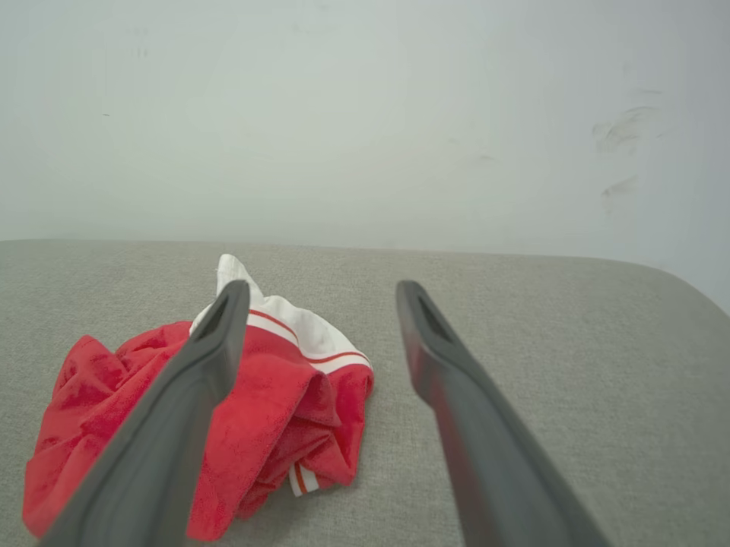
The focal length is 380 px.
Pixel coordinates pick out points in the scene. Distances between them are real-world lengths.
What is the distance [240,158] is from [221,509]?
580mm

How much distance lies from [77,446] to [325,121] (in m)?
0.535

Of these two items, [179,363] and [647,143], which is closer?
[179,363]

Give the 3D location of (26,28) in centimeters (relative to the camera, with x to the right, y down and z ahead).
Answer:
(-56.2, -41.3, 52.5)

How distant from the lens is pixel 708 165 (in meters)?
0.595

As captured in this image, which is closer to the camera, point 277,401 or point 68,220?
point 277,401

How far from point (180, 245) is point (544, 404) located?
1.566ft

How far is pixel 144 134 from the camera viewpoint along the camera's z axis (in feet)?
2.008

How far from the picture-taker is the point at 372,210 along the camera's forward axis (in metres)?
0.666

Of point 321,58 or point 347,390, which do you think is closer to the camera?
point 347,390

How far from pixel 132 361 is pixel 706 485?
39.5 cm

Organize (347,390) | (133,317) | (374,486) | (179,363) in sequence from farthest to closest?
(133,317) → (347,390) → (374,486) → (179,363)

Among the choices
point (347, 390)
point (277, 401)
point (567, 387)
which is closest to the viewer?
point (277, 401)

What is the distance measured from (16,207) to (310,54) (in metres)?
0.722

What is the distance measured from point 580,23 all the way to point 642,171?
0.243m

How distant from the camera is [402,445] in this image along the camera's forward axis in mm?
253

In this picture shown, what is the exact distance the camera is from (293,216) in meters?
0.680

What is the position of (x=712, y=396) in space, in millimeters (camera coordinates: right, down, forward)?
(267, 95, 305)

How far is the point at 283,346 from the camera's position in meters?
0.221

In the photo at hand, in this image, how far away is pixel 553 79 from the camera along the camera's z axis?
1.793 feet

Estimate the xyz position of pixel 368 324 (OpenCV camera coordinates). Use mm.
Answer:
(3, 47, 351)

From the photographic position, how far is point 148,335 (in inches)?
11.58

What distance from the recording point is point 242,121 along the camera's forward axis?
0.594m
